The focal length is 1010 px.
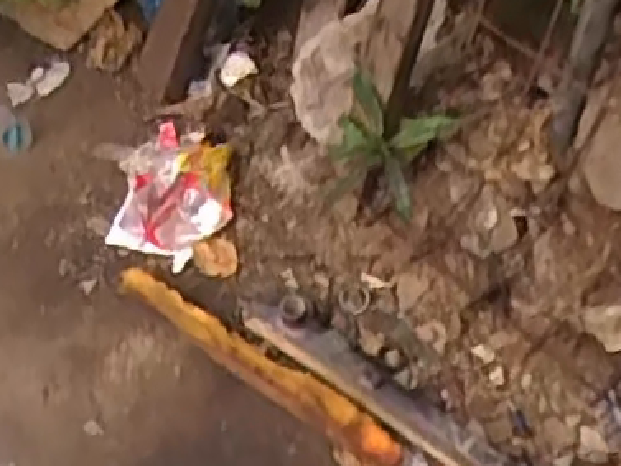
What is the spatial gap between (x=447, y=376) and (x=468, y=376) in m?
0.025

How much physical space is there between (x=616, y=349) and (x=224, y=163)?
0.562 metres

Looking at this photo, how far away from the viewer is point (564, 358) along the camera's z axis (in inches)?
49.95

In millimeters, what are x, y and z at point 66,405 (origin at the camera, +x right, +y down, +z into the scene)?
(-305, 217, 1239)

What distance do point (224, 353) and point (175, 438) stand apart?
0.401ft

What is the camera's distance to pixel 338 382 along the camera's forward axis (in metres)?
1.227

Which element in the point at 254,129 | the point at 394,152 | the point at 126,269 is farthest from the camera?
the point at 254,129

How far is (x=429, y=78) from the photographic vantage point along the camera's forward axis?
1.331 meters

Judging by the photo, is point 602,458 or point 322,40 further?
point 322,40

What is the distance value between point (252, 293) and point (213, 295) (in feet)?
0.178

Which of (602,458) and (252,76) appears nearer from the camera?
(602,458)

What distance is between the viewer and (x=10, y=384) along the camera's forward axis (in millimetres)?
1279

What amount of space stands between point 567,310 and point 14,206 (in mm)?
733

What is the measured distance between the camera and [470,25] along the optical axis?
1354 millimetres

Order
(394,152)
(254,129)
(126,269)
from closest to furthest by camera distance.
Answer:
(394,152)
(126,269)
(254,129)

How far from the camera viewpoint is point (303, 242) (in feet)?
4.527

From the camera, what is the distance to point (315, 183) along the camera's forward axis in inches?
56.04

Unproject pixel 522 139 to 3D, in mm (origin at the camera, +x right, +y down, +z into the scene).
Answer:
(252, -114, 1256)

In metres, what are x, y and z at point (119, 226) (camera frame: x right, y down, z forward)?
(-0.263, -0.009, 1.368)

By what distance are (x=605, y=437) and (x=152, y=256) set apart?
1.999 ft

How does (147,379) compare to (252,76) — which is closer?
(147,379)

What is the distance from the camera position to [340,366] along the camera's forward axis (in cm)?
123.0

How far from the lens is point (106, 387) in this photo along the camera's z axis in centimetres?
126.6
